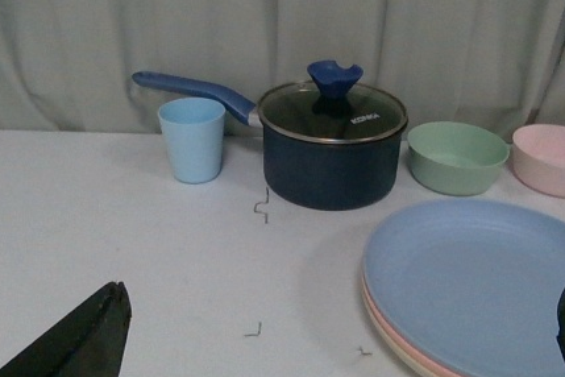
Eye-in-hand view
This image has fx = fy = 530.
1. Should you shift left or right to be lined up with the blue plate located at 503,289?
Right!
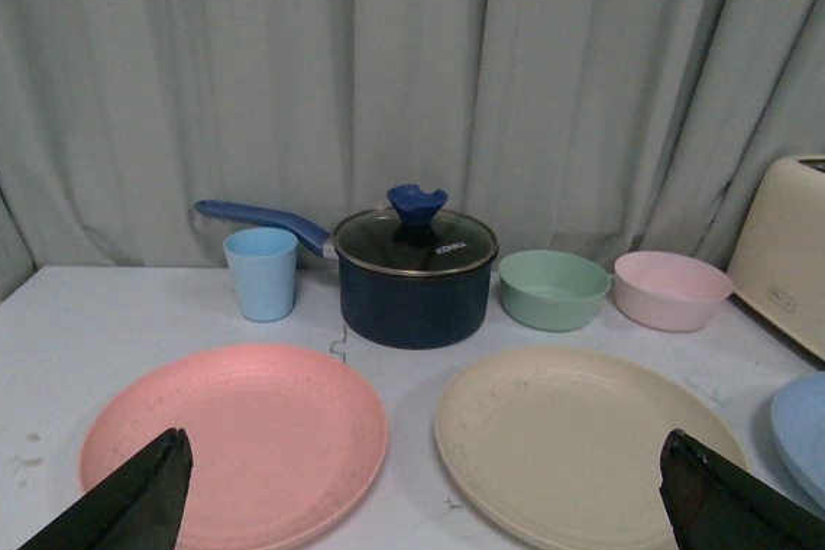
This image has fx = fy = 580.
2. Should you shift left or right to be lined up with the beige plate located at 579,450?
Right!
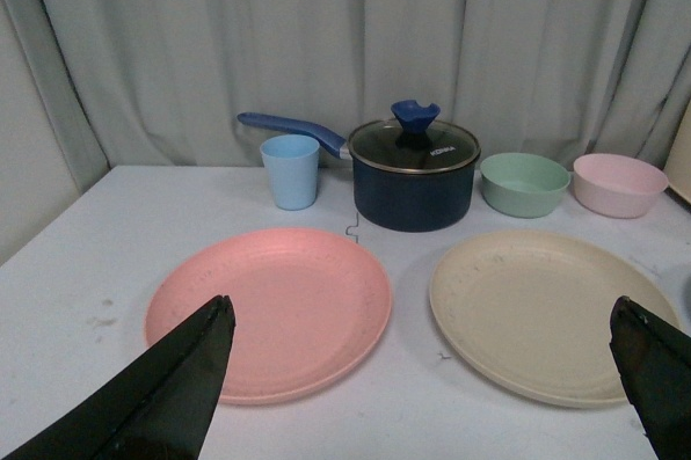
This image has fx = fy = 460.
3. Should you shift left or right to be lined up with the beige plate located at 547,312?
Right!
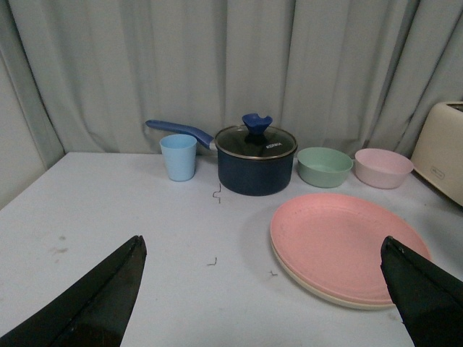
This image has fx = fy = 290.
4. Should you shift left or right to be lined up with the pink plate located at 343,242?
Right!
